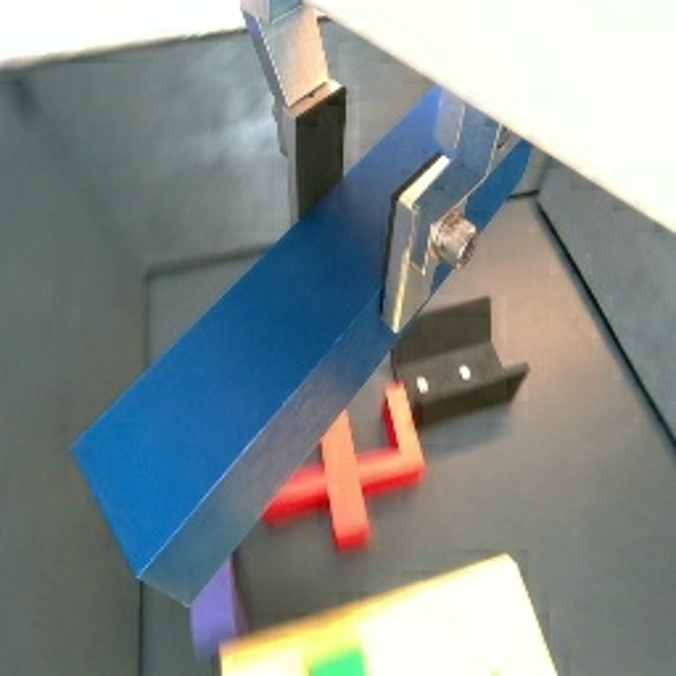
If I'm looking through this camera, how far away is the surface at [529, 595], in meters? -> It's roughly 0.363m from the lens.
Could you tell me how far apart the surface at [209, 368] and the surface at [159, 349] really are, in meters? -> 0.371m
Which one is closer up, the surface at [186, 122] or the surface at [368, 199]? -> The surface at [368, 199], by the look of it.
Is the surface at [473, 645] nearer to the camera than the surface at [209, 368], or the other way round? -> The surface at [209, 368] is nearer the lens.
From the camera, how far is the surface at [159, 349], in meters? -> 0.480m, roughly.
